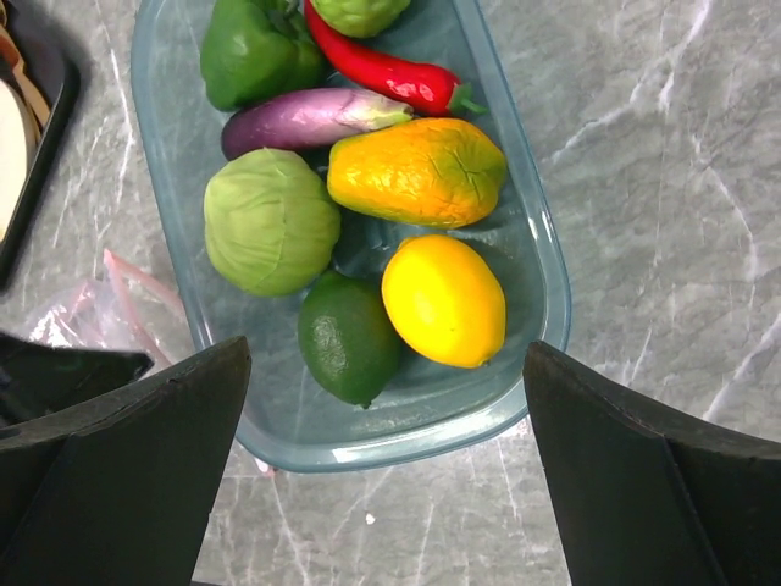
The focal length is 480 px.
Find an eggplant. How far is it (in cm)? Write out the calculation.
Pixel: (311, 120)
Endpoints: (312, 89), (320, 146)
Size in the image = √((320 - 312)² + (146 - 89)²) = 58 px
Physical size ≈ 3.7 cm
Depth = focal length · physical size / size in the image = 480 · 3.7 / 58 = 30.6 cm
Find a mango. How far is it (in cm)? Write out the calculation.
Pixel: (416, 171)
Endpoints: (328, 161), (504, 178)
Size in the image = √((504 - 328)² + (178 - 161)²) = 177 px
Physical size ≈ 10.7 cm
Depth = focal length · physical size / size in the image = 480 · 10.7 / 177 = 29.0 cm
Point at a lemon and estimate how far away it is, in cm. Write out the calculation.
Pixel: (443, 300)
Endpoints: (403, 243), (486, 360)
Size in the image = √((486 - 403)² + (360 - 243)²) = 143 px
Physical size ≈ 8.5 cm
Depth = focal length · physical size / size in the image = 480 · 8.5 / 143 = 28.5 cm
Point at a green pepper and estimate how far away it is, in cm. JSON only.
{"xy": [250, 51], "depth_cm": 31.7}
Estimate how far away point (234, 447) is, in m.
0.431
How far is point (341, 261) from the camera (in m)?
0.367
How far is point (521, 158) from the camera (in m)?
0.229
